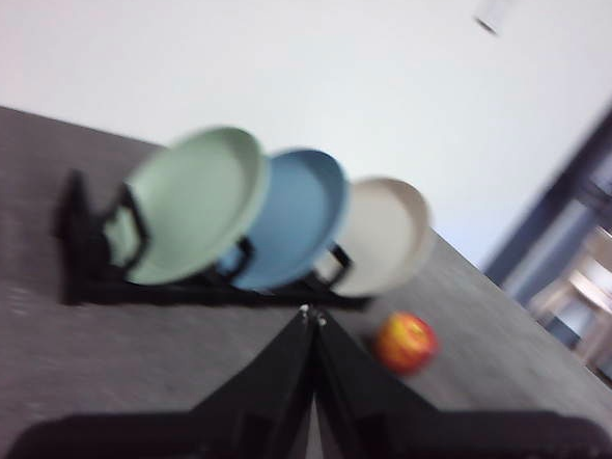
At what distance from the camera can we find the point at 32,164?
2.005ft

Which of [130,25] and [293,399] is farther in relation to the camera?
[130,25]

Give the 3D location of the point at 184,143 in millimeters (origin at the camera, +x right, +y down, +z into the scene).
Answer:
(-143, -101, 556)

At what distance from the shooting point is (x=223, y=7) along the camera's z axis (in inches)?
30.72

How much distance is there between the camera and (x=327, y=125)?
1020mm

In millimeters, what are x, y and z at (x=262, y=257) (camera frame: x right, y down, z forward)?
(-50, 32, 552)

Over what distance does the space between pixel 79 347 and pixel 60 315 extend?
0.041 m

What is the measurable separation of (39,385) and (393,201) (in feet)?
1.647

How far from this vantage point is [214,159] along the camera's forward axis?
541mm

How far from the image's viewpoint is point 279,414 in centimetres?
8.0

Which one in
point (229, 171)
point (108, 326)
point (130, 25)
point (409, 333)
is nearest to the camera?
point (108, 326)

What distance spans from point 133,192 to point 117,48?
1.116ft

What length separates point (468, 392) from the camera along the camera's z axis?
2.049ft

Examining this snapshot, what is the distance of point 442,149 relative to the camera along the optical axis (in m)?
1.219

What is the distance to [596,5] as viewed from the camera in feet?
3.762

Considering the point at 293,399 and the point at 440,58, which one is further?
the point at 440,58

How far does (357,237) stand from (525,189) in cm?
104.3

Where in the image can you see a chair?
(606, 290)
